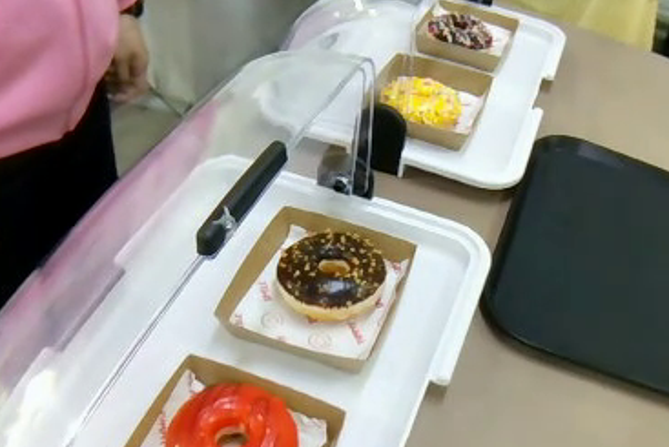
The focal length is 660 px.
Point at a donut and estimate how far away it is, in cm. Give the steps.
Position in the image: (232, 440)
Opposite edges: (166, 445), (298, 445)
Apparent span = 298 - 166 = 132 px
Physical span: about 9.1 cm
Depth = focal length * physical span / apparent span = 660 * 9.1 / 132 = 45.5 cm
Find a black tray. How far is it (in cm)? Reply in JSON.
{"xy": [617, 267], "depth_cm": 65.3}
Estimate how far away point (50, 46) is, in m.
0.622
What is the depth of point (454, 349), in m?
0.527
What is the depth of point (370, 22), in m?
0.580
